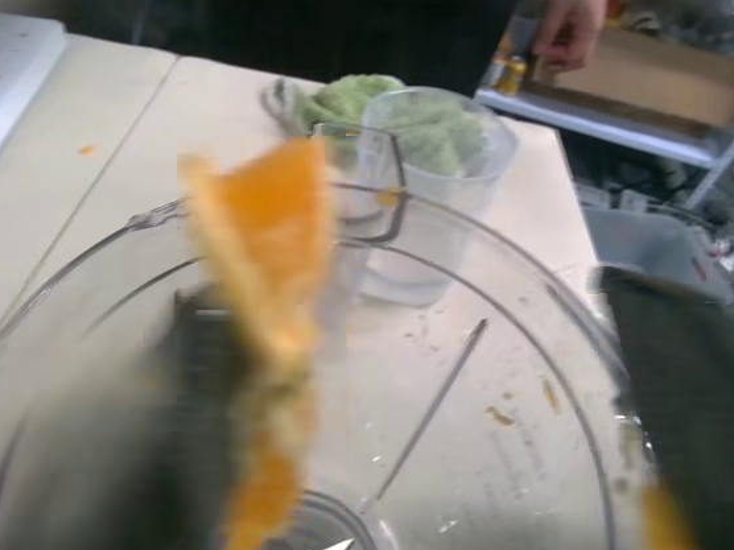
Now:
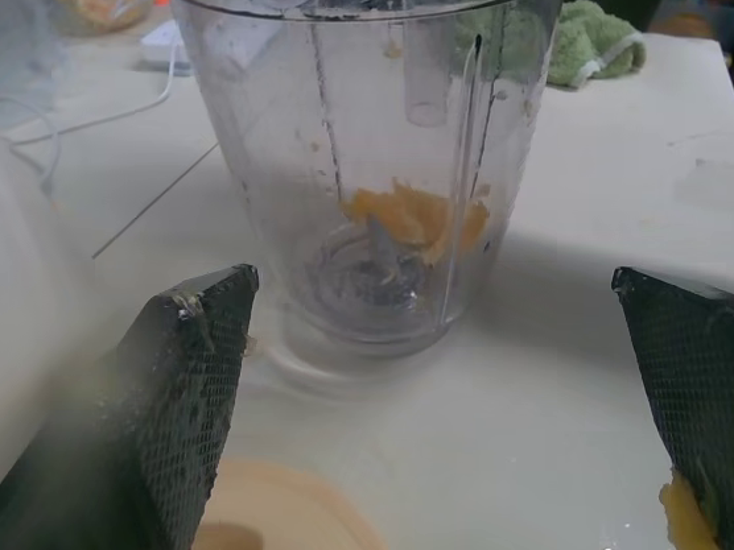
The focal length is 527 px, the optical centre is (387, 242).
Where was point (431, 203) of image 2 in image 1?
out of view
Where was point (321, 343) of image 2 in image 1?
out of view
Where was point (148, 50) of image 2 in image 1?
out of view
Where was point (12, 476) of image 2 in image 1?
on the gripper
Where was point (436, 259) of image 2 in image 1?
out of view
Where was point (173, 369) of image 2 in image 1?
on the gripper
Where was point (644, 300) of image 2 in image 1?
on the gripper
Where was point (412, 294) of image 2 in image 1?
out of view
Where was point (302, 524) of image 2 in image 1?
out of view
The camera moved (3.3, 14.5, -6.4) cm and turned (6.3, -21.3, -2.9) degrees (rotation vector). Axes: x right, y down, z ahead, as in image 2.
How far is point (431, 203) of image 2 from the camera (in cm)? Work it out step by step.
In image 1: out of view, so can't triangulate
Depth ≈ 17.2 cm
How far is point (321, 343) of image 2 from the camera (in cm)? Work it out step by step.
In image 1: out of view, so can't triangulate
Depth ≈ 24.6 cm
